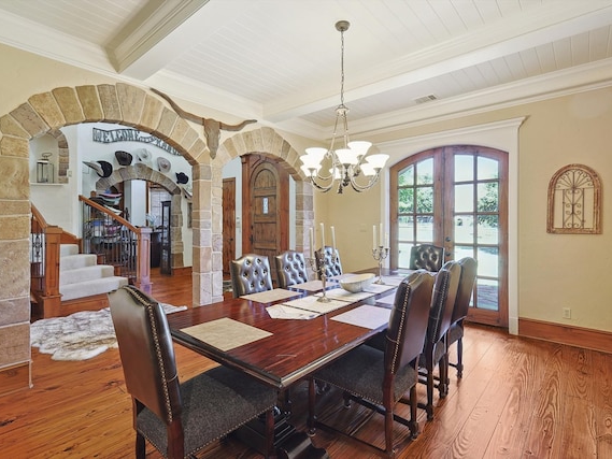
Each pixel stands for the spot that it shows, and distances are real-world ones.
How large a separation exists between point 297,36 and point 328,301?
2019 mm

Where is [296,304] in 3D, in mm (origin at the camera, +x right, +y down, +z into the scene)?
(-66, 507, 2228)

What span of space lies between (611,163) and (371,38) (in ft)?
8.50

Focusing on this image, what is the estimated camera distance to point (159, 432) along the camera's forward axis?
133 centimetres

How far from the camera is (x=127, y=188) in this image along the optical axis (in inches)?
333

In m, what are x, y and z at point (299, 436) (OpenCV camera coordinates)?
(-0.03, 1.07, 1.70)

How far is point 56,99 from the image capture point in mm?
2547

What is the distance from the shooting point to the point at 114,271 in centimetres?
570

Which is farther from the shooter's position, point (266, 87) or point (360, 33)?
point (266, 87)

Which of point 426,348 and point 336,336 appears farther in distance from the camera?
point 426,348

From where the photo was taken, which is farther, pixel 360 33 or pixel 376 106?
pixel 376 106

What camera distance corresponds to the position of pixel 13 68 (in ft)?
7.78

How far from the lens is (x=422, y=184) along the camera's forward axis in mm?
4430

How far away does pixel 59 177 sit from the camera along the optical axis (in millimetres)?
5962

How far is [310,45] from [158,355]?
2.53 meters

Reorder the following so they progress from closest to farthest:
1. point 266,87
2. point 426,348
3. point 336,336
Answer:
point 336,336 < point 426,348 < point 266,87

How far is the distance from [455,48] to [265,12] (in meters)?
1.49

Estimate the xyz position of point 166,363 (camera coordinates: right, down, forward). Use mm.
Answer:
(-509, 490, 1202)

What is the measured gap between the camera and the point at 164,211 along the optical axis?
27.6 feet

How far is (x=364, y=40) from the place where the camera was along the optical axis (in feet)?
8.52

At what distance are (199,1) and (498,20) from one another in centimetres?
203

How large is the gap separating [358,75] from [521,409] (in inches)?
118

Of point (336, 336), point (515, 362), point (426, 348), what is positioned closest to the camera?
point (336, 336)
